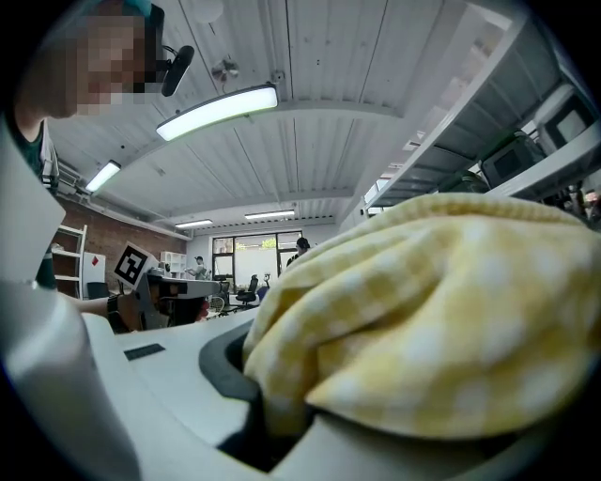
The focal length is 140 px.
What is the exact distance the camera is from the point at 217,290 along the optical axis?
10.17 inches

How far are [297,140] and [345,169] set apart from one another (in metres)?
1.083

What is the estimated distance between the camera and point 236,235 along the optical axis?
4810 millimetres

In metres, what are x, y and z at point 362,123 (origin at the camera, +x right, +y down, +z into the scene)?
(0.767, -1.429, 1.400)

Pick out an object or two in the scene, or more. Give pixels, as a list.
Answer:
- cloth (423, 320)

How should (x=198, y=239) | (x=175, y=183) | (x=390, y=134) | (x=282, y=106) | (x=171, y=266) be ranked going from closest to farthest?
(x=282, y=106) < (x=390, y=134) < (x=175, y=183) < (x=171, y=266) < (x=198, y=239)

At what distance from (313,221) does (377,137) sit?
3.312 meters

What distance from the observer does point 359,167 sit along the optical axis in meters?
2.298

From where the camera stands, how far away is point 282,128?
57.73 inches

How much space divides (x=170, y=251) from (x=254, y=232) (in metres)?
3.118

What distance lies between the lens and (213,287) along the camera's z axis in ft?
0.829

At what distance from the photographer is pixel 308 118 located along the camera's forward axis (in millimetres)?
1358

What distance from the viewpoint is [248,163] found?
79.69 inches

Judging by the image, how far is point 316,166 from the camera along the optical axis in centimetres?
225.7

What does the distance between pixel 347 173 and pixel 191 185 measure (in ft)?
9.915

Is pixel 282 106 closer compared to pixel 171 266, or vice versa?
pixel 282 106

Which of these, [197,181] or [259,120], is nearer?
[259,120]

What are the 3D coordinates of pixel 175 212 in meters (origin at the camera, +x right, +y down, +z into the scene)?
(-3.320, -0.668, 2.977)
